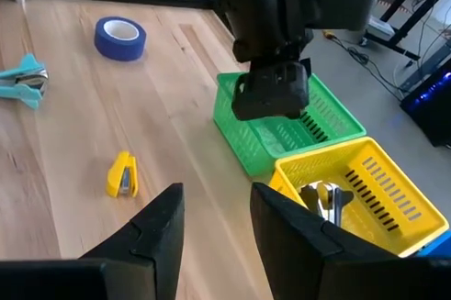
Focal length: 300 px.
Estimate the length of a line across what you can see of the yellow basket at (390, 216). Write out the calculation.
Actual span ≈ 14.3 cm
Opposite edges: (304, 153), (443, 231)
Apparent span = √((443 - 304)² + (231 - 153)²) = 159 px
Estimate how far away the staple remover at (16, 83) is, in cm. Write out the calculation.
Actual span ≈ 4.3 cm
Opposite edges: (12, 98), (24, 57)
Apparent span = √((24 - 12)² + (98 - 57)²) = 43 px
Distance from the camera = focal length · actual span / apparent span = 300 · 4.3 / 43 = 30.0 cm
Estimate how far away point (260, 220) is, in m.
0.092
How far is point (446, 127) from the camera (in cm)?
221.0
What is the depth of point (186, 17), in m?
0.495
